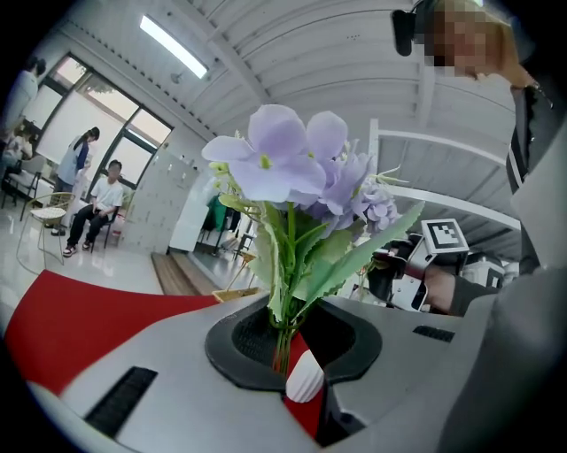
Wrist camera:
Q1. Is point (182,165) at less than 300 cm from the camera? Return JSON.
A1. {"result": true}

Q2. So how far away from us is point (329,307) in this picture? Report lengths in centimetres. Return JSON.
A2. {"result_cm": 7.6}

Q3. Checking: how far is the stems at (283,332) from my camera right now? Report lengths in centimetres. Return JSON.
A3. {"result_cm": 8.4}

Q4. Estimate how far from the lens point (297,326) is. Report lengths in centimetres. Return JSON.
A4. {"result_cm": 8.6}

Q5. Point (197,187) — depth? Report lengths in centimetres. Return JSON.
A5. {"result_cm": 243.8}

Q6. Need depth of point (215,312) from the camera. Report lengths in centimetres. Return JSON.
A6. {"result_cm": 6.7}

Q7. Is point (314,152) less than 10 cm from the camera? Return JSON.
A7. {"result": true}

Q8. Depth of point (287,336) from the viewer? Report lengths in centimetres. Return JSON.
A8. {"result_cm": 8.5}

